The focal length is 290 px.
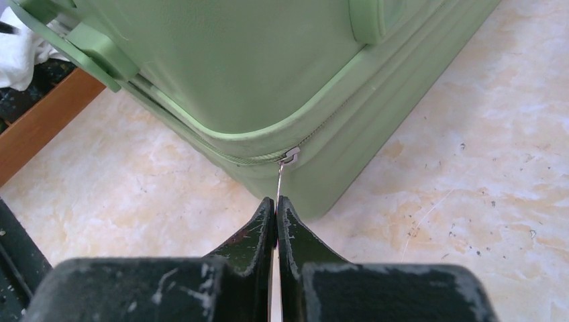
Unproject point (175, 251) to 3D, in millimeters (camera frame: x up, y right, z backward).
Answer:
(-85, -106, -279)

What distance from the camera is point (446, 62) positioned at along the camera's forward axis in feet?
0.932

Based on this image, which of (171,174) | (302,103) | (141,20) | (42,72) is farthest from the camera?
(42,72)

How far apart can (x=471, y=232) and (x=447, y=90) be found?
0.485ft

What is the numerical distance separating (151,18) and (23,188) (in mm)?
461

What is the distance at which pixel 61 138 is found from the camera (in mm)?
444

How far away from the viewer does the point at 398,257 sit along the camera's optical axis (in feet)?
0.725

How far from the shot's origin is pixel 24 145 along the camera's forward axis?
0.424 m

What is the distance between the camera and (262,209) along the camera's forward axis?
122 millimetres

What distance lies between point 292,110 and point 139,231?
25.3 cm

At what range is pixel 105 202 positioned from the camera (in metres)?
0.343

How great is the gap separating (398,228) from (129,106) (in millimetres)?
410

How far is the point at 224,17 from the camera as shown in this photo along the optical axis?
9.1cm

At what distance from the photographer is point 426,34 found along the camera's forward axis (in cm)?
19.4

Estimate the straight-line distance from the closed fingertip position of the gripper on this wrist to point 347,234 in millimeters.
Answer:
115

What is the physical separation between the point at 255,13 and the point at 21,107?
48.7cm

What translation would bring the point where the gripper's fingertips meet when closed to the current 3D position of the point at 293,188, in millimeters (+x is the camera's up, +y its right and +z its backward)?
(4, 9, -35)

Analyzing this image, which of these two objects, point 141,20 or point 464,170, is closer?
point 141,20

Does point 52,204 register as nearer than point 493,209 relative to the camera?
No

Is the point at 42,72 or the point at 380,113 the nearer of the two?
the point at 380,113

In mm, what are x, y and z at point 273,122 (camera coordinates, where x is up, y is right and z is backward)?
(18, -5, -130)

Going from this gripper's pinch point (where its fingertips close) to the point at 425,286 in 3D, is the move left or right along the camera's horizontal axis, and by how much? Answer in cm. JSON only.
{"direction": "right", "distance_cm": 2.0}

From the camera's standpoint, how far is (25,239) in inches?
13.94

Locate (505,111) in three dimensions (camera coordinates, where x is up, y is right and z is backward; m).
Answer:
(0.047, 0.200, -0.260)

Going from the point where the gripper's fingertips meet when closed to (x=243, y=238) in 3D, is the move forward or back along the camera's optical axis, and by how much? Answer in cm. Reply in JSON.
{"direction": "back", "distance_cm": 5.8}

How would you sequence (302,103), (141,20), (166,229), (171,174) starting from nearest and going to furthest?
(141,20) → (302,103) → (166,229) → (171,174)
